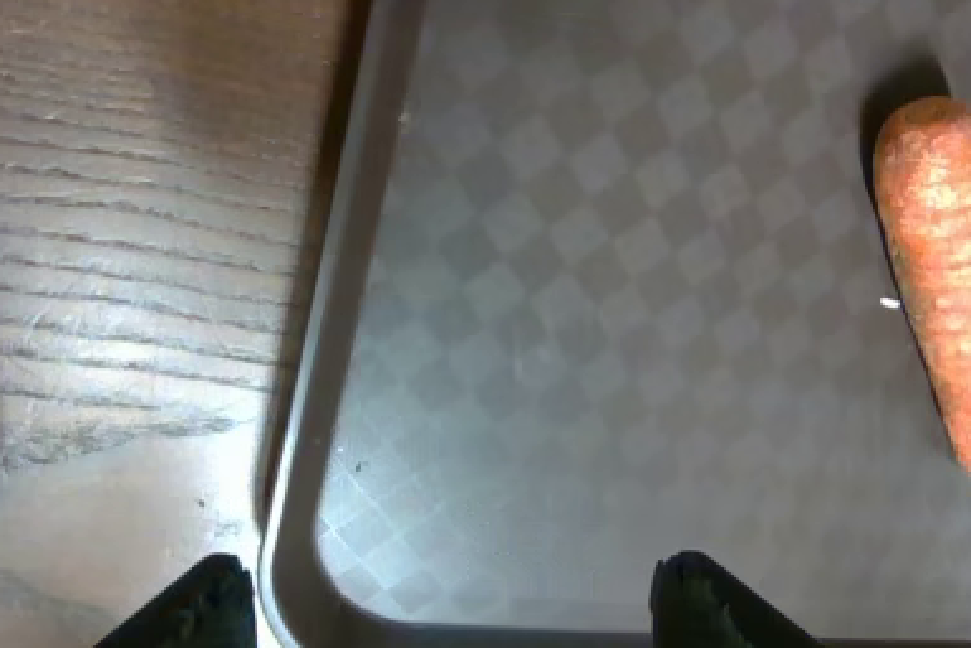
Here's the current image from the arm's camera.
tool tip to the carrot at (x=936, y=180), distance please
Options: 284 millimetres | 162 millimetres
162 millimetres

